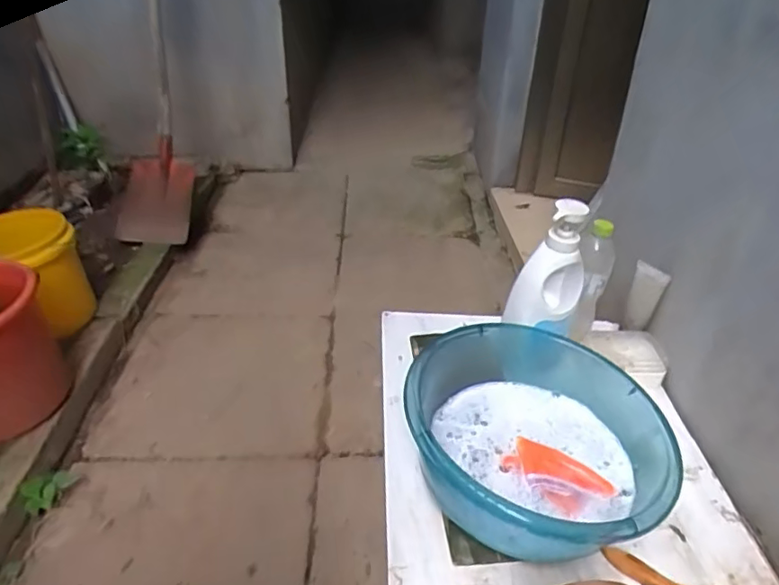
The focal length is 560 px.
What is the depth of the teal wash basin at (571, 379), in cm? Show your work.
Edges: (413, 441), (678, 442)
Physical span: about 33.3 cm
Span in the image = sqrt((678 - 413)^2 + (442 - 441)^2) = 265 px
Depth = focal length * physical span / span in the image = 560 * 33.3 / 265 = 70.4 cm
